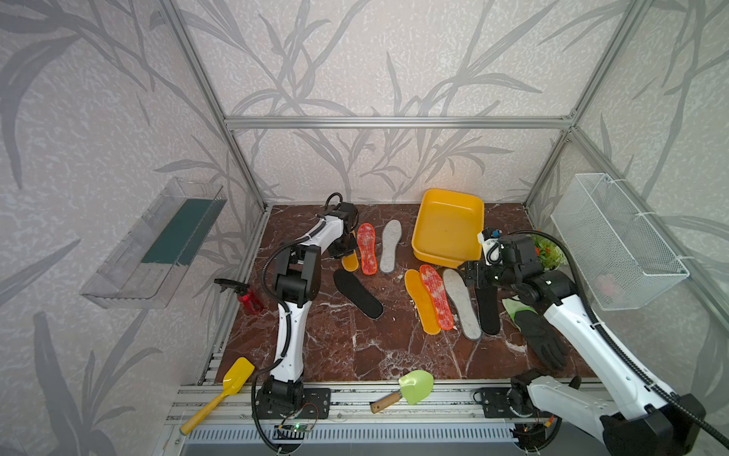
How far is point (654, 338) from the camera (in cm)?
70.3
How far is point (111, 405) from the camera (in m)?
0.592
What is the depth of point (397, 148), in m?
1.066
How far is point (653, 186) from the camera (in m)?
0.706
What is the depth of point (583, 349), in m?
0.465
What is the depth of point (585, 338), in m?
0.456
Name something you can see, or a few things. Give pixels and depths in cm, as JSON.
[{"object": "near yellow insole", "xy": [413, 282], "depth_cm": 98.4}, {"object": "red spray bottle", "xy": [251, 306], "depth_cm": 90.4}, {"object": "green garden trowel", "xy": [414, 386], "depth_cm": 77.6}, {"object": "green circuit board", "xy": [294, 427], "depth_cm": 71.8}]
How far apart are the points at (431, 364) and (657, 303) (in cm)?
59.2
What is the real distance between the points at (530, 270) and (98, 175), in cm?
89.2
